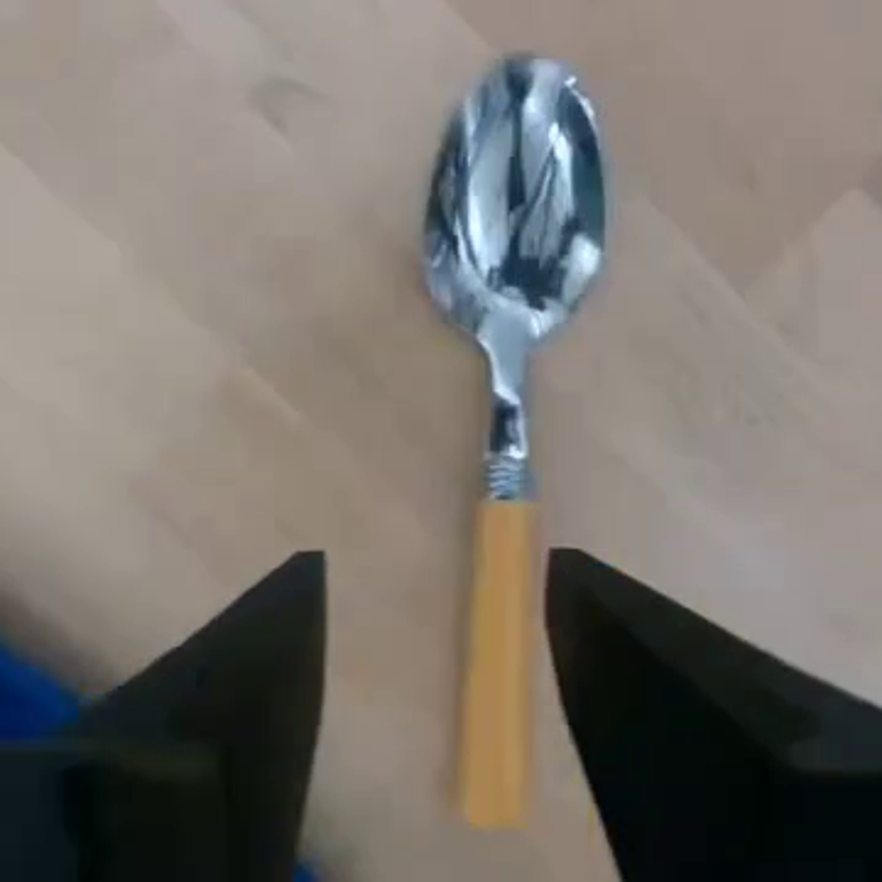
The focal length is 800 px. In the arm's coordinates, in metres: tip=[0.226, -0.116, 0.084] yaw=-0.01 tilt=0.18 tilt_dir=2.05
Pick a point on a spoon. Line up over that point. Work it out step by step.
Spoon: pixel (513, 368)
Spot straight below the gripper: (430, 451)
Error right in the image ≈ 0.019 m
Error up in the image ≈ 0.021 m
Image right, in the arm's axes = (cos(yaw), sin(yaw)) = (cos(-0.01), sin(-0.01)) = (1.000, -0.010)
Image up, in the arm's axes = (-sin(yaw), cos(yaw)) = (0.010, 1.000)
Move = error right * image right + error up * image up = 0.019 * (1.000, -0.010) + 0.021 * (0.010, 1.000) = (0.019, 0.021) m
Target = tip + move = (0.226, -0.116) + (0.019, 0.021) = (0.245, -0.095) m
Length of the move = sqrt(0.019^2 + 0.021^2) = 0.028 m
Lined up before moving (within 0.02 m)? 0.028 >= 0.02, so no
